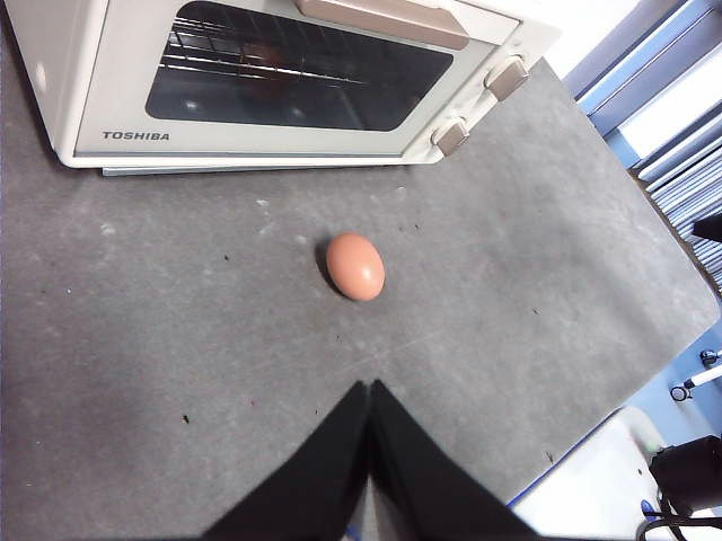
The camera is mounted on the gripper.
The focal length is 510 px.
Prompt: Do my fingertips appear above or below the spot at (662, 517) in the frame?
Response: above

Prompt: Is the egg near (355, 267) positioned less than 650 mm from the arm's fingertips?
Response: yes

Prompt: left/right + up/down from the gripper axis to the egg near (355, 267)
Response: left by 12 mm, down by 68 mm

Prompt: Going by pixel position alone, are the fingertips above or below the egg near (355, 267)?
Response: below

